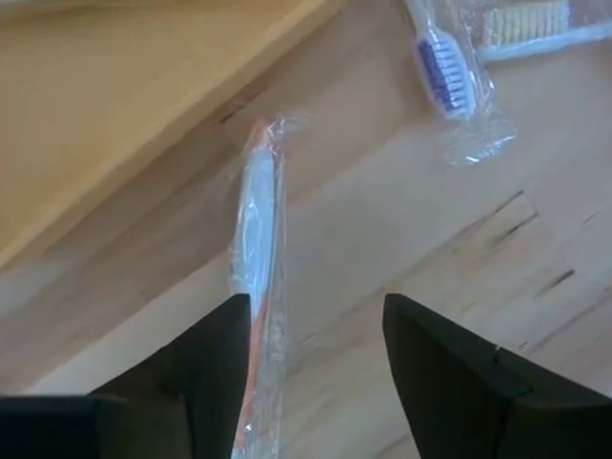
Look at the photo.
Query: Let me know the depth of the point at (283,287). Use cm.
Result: about 15.2 centimeters
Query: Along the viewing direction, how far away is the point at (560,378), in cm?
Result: about 6.5 centimeters
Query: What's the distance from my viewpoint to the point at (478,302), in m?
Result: about 0.157 meters
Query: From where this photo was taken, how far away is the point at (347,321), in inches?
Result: about 6.1 inches
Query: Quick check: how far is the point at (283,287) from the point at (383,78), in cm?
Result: about 8.3 centimeters
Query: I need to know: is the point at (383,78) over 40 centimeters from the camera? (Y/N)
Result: N
